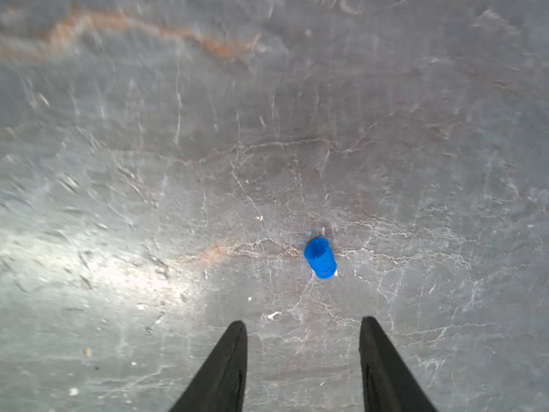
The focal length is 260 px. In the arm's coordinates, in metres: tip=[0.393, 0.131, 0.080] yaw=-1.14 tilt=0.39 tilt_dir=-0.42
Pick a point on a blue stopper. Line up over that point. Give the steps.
Blue stopper: at (317, 252)
Going straight down, the gripper lands at: (268, 259)
Error right in the image ≈ 0.027 m
Error up in the image ≈ 0.005 m
Image right, in the arm's axes = (cos(yaw), sin(yaw)) = (cos(-1.14), sin(-1.14)) = (0.418, -0.909)
Image up, in the arm's axes = (-sin(yaw), cos(yaw)) = (0.909, 0.418)
Move = error right × image right + error up × image up = 0.027 × (0.418, -0.909) + 0.005 × (0.909, 0.418) = (0.016, -0.022) m
New position = tip + move = (0.393, 0.131) + (0.016, -0.022) = (0.409, 0.109) m
Length of the move = √(0.016² + (-0.022)²) = 0.027 m
Lined up already (within 0.02 m)? 0.027 ≥ 0.02, so no
